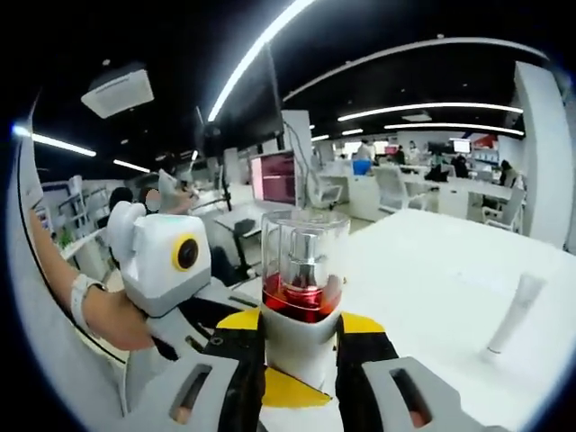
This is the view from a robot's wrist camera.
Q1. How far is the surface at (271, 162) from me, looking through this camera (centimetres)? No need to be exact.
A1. 79 centimetres or so.

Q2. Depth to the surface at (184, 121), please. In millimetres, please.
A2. The surface at (184, 121) sits about 3128 millimetres away.

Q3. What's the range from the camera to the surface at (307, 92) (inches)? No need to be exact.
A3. Maybe 137 inches.

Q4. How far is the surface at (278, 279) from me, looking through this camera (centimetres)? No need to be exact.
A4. Roughly 8 centimetres.

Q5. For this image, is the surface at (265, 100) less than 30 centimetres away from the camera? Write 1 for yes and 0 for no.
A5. 0

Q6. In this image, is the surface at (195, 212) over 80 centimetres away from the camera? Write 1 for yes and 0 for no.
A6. 1

